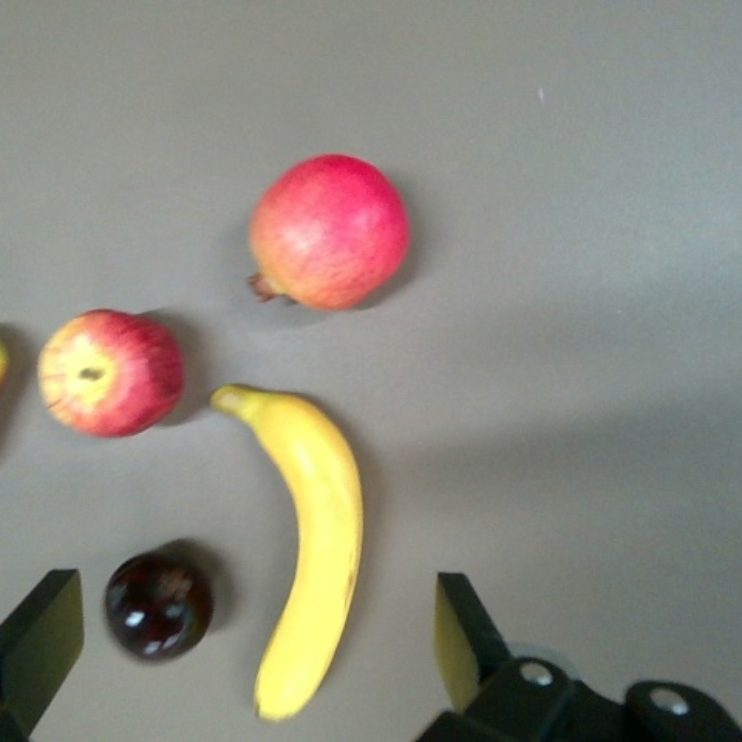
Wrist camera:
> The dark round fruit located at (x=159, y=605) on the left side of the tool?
Yes
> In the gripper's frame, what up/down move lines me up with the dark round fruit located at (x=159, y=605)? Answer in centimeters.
Down by 7 cm
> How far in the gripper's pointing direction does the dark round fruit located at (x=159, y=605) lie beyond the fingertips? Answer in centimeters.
Approximately 15 cm
